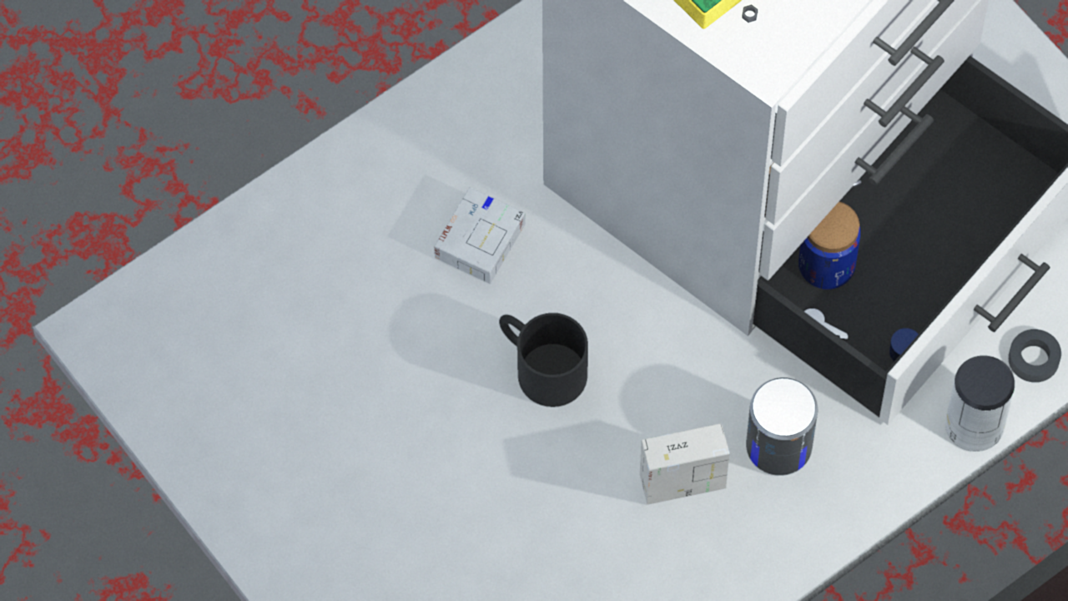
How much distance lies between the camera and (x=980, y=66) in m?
4.505

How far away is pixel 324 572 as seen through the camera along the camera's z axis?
4.366 metres

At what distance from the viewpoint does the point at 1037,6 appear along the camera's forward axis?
573.4cm

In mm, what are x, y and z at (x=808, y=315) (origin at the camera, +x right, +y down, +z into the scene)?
(302, 16, 4374)

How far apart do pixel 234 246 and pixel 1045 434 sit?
55.42 inches

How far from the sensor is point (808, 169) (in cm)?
420.4

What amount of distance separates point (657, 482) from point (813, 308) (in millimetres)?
298

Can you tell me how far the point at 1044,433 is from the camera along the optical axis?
545.0cm

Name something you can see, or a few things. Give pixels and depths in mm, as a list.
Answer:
- box [480,235]: 4505 mm
- can [781,426]: 4318 mm

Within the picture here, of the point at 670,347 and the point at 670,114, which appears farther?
the point at 670,347

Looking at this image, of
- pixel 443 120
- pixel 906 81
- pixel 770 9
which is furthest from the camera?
pixel 443 120

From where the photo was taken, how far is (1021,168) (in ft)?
14.967

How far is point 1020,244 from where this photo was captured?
173.69 inches

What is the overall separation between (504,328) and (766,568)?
39.8 centimetres

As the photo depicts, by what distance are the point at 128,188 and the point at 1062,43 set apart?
4.425ft

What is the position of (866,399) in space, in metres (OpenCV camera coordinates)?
(0.369, 0.110, 4.419)

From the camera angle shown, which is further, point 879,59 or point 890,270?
point 890,270

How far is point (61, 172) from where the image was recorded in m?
5.628
